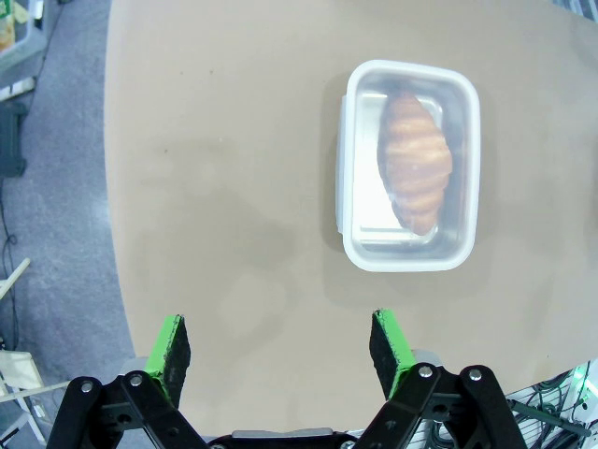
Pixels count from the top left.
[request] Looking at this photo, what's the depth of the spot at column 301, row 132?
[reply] 33.9 centimetres
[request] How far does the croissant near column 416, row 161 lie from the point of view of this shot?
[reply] 34.2 centimetres
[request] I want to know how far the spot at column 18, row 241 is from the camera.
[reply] 127.6 centimetres
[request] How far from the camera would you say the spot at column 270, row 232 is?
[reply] 35.8 centimetres
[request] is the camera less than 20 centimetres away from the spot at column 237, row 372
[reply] No
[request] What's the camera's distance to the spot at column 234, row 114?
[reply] 33.4 centimetres
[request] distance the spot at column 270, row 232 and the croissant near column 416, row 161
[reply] 17.4 centimetres
